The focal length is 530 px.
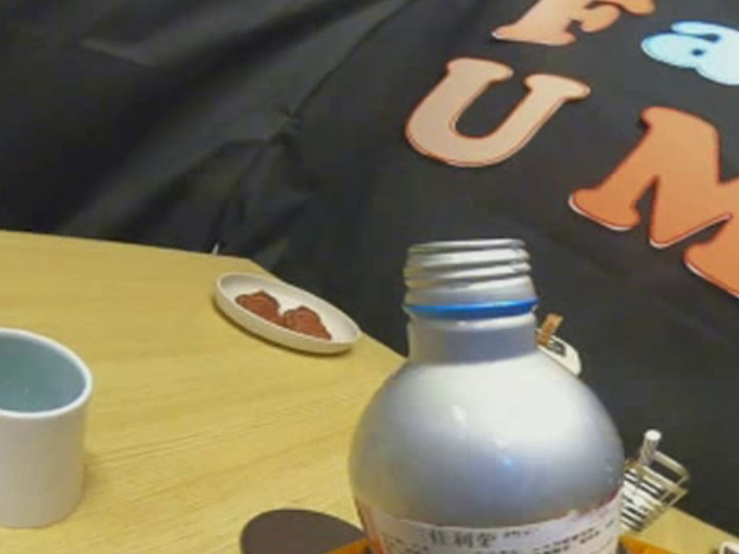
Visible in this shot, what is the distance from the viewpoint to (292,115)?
1.083 m

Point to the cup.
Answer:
(7,425)

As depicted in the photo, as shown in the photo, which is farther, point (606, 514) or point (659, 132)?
point (659, 132)

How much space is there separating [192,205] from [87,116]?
1.064 feet

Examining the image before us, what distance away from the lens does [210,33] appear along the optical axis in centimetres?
85.0

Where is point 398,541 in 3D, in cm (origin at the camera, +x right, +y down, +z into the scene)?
(0.4, 6.5, 10.1)

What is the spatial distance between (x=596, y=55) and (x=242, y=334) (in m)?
0.782

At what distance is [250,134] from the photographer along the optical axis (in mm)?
1041

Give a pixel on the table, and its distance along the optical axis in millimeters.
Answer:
[148, 471], 299 millimeters

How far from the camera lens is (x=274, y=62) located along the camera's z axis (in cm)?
98.6

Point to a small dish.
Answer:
(284, 313)

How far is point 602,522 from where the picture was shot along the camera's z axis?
0.094m

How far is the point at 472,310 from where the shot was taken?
10.3cm

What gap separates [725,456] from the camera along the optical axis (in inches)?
24.87

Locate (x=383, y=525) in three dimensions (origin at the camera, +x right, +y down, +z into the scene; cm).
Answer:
(0.1, 6.1, 10.3)

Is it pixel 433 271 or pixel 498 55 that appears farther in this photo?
pixel 498 55

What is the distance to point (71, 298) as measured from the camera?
1.597 ft

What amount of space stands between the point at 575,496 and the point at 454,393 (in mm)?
35

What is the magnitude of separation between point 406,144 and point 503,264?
93.4 cm

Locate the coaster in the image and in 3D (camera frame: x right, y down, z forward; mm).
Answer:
[285, 538], at (-60, 179, 285)

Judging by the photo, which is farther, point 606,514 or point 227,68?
point 227,68

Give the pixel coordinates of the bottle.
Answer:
(487, 471)
